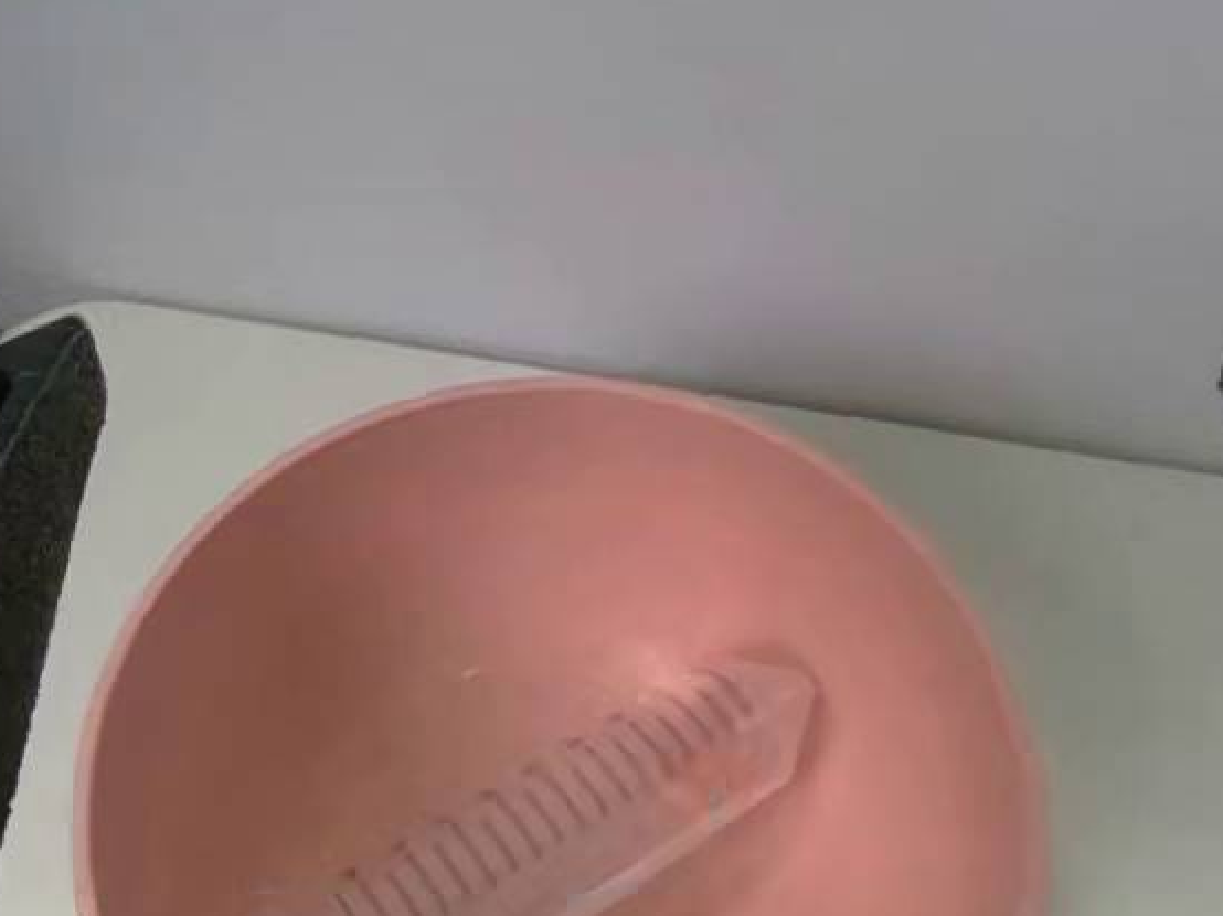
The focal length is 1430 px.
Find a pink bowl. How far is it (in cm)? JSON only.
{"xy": [533, 541], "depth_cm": 28.5}
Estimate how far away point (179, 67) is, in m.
0.31
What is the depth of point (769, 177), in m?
0.31
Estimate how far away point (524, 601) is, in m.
0.29
